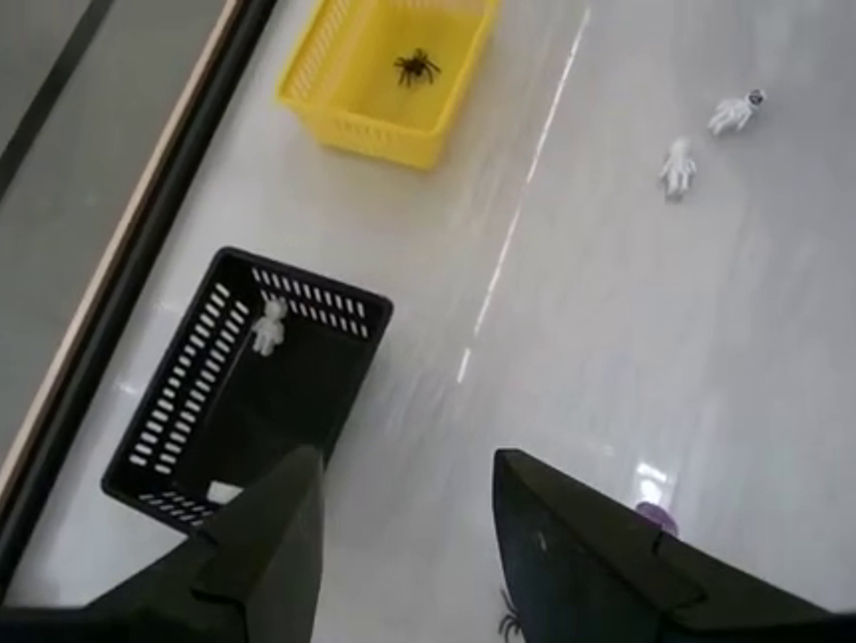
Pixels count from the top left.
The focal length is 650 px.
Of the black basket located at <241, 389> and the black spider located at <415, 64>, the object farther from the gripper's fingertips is the black spider.
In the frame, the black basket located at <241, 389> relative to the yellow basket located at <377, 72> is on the left.
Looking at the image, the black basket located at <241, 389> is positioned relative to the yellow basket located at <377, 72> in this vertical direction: down.
